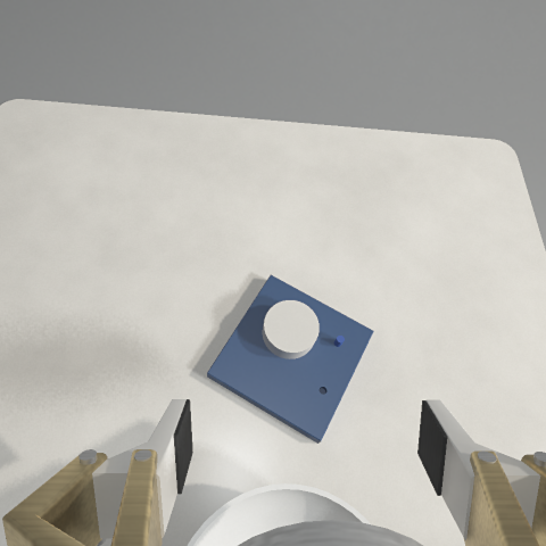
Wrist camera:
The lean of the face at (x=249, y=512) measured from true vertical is 37°.
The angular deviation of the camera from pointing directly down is 28°.
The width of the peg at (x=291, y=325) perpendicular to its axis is 2.9 cm.
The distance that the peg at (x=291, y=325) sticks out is 1.1 cm.
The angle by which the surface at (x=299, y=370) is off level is 0°.
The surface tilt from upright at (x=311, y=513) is 40°.
